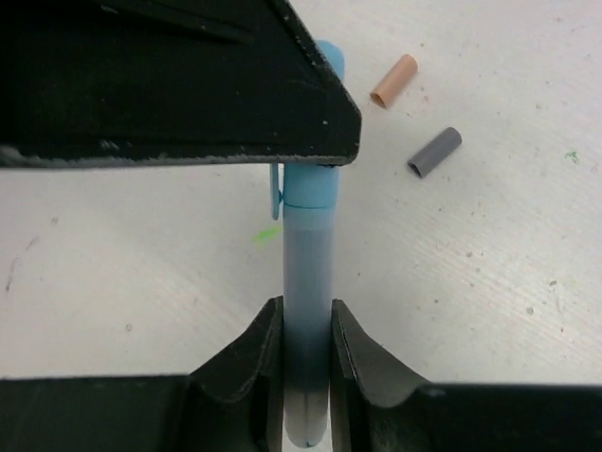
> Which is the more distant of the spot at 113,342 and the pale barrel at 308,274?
The spot at 113,342 is further.
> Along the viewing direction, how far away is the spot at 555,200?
Its depth is about 8.6 inches.
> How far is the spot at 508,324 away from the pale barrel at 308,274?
It's about 5.9 inches.
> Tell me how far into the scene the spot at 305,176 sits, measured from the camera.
Estimated at 4.2 inches.
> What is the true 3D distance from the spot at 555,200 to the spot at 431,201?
Around 2.6 inches.
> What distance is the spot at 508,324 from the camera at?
It's about 8.4 inches away.
